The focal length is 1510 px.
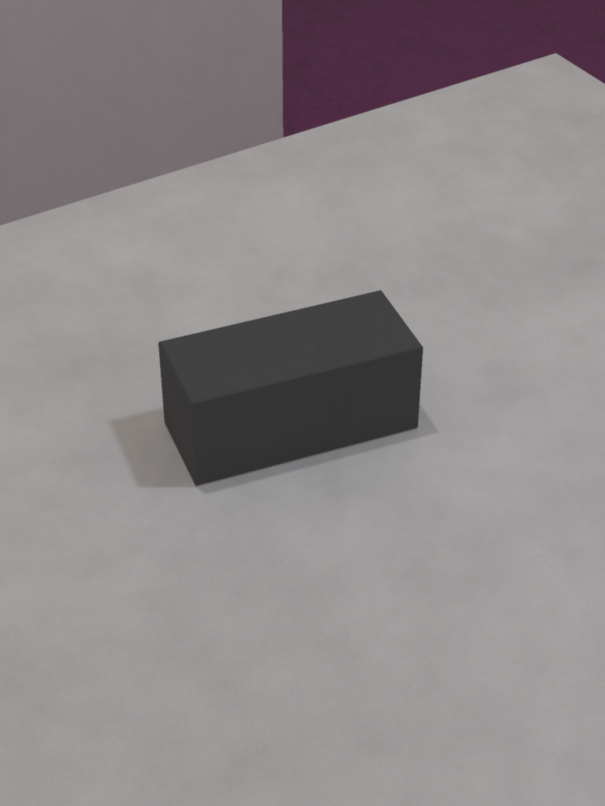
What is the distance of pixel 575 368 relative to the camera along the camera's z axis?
2.326ft

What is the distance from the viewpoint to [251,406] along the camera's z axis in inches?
24.80

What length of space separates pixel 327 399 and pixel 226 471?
0.053m

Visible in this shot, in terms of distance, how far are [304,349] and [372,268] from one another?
141 millimetres

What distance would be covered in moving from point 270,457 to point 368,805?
0.177 metres

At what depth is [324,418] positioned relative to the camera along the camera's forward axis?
2.133 feet

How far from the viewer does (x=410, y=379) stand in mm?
655

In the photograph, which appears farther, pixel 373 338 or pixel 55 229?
pixel 55 229

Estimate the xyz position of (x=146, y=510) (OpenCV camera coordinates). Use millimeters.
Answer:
(-66, 45, 636)

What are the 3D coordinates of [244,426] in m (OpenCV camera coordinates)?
(-0.024, 0.010, 0.635)

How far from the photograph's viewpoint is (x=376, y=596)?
599mm

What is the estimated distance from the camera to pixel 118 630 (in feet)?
1.918

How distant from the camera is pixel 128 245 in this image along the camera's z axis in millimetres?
787

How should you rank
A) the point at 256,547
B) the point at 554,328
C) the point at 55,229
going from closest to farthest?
the point at 256,547 → the point at 554,328 → the point at 55,229

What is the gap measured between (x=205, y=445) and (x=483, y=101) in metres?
0.368

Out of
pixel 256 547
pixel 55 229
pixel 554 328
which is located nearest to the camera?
pixel 256 547

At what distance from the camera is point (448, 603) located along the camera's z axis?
59.6cm

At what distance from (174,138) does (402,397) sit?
49.48 inches

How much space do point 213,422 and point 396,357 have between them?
0.084 m

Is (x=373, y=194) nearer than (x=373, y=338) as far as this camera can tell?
No

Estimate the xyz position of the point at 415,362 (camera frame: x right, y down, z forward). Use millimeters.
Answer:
(49, -18, 650)

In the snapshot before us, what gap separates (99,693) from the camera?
561mm
